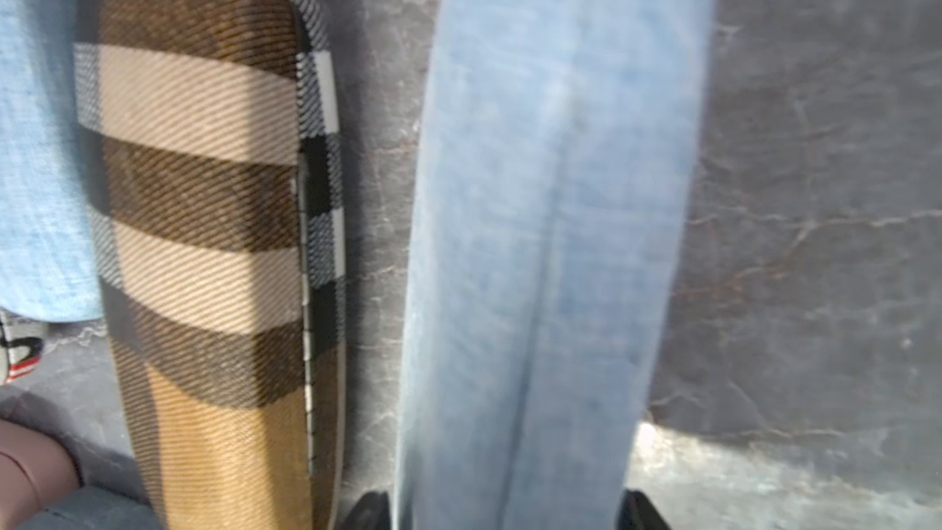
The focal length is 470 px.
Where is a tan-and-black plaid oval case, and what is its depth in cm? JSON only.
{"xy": [208, 211], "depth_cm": 8.9}
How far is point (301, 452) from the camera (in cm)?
11.2
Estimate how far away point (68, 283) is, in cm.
11.7
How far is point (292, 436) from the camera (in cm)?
10.9
